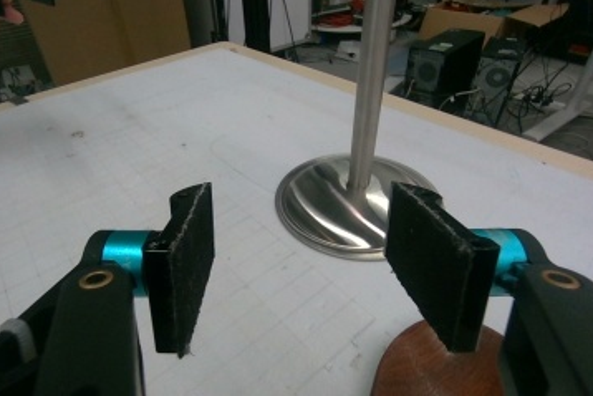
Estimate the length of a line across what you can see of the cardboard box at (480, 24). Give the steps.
Actual size ≈ 72.3 cm
Edges: (423, 24), (545, 24)
Apparent size = 545 - 423 = 122 px
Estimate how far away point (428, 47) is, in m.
1.56
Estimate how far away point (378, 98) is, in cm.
26.0
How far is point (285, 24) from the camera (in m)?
2.42
